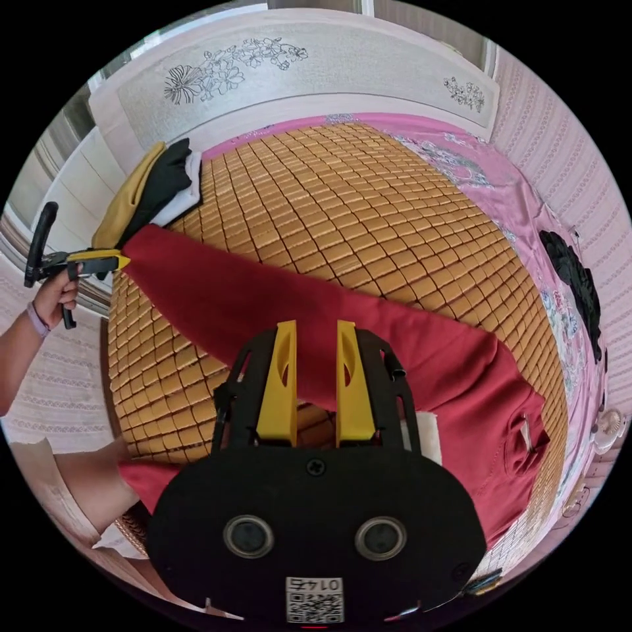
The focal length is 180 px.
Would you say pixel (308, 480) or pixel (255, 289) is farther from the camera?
pixel (255, 289)
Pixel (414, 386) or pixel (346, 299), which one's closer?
pixel (414, 386)
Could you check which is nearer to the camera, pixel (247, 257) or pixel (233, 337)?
pixel (233, 337)
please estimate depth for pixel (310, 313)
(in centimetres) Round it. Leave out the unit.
18
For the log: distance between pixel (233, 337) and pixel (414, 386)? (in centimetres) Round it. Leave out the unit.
18
